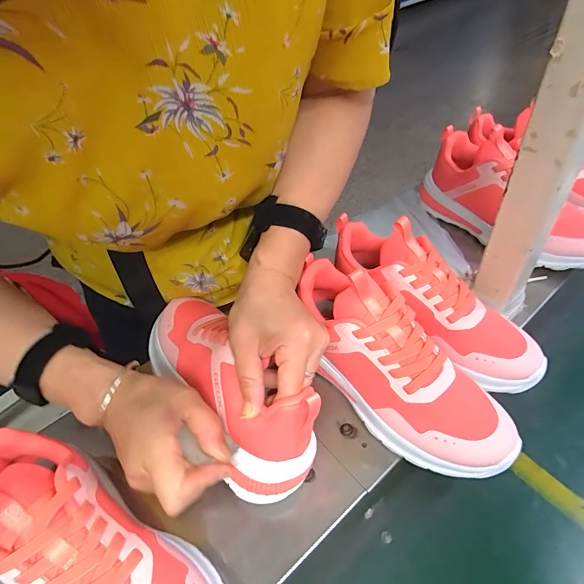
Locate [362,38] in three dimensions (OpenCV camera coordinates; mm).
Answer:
(52, -187, 271)

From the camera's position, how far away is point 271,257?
31.0cm

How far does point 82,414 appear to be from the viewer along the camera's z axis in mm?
303

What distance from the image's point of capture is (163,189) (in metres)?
0.248

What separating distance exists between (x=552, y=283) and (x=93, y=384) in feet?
1.687

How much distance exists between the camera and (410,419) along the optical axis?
30.7 cm

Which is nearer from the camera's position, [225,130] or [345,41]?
[225,130]

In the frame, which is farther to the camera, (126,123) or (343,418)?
(343,418)

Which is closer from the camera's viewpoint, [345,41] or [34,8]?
[34,8]

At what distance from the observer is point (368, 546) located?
1.004 feet

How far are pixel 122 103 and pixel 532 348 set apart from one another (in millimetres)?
378

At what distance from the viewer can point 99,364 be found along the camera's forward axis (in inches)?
11.98

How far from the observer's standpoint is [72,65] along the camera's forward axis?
182 mm

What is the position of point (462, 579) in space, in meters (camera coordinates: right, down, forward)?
(0.134, 0.226, 0.288)

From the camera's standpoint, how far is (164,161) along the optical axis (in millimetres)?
233

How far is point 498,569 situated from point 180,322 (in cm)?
34.9

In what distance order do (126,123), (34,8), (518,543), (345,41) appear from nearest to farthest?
(34,8) → (126,123) → (345,41) → (518,543)

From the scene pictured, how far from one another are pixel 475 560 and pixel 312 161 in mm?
356

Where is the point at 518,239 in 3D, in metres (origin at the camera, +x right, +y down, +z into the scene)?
(0.208, -0.048, 0.337)

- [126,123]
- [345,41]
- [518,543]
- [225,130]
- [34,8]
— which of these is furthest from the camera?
[518,543]

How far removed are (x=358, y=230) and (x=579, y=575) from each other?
34.2cm

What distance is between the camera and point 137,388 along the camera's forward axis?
29.0cm

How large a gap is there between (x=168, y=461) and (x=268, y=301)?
0.432 ft
